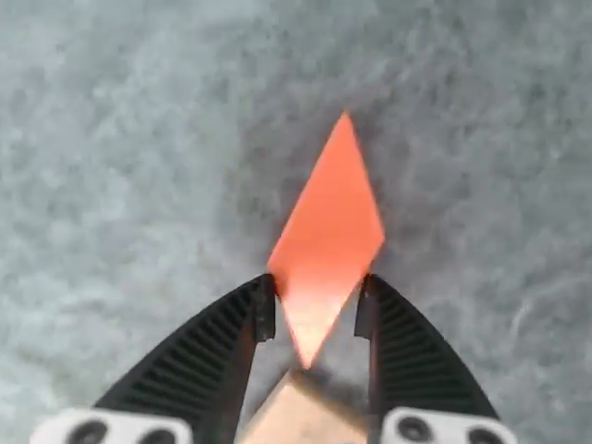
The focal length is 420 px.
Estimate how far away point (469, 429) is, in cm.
7.3
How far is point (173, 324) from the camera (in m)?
0.140
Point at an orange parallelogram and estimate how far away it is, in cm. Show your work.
Location: (329, 242)
Edge pixels: (288, 221), (370, 263)
Size in pixels = √((370 − 288)² + (263 − 221)²) = 92 px
Physical size ≈ 2.5 cm
Distance = focal length × physical size / size in pixels = 420 × 2.5 / 92 = 11.4 cm
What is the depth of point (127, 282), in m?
0.138
